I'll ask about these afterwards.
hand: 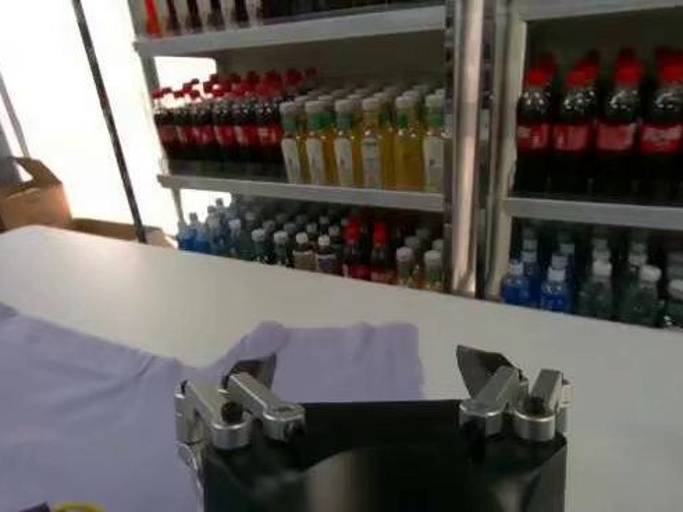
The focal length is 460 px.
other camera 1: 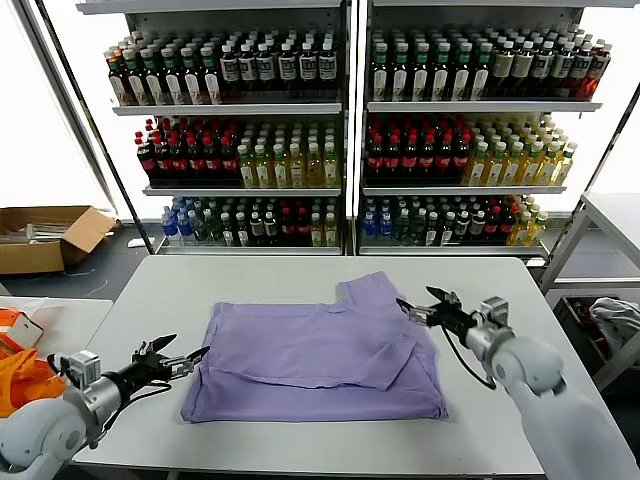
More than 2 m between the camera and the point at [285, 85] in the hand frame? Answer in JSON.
{"estimate": false}
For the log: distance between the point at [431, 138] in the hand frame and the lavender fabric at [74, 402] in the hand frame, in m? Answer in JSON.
{"estimate_m": 0.786}
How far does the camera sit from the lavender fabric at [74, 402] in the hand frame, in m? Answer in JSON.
{"estimate_m": 0.385}
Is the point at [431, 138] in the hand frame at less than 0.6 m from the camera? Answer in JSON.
{"estimate": false}
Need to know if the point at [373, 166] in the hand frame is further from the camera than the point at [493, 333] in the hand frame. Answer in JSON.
{"estimate": true}
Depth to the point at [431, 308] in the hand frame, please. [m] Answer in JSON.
{"estimate_m": 0.459}
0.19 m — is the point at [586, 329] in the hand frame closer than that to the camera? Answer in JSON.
{"estimate": false}
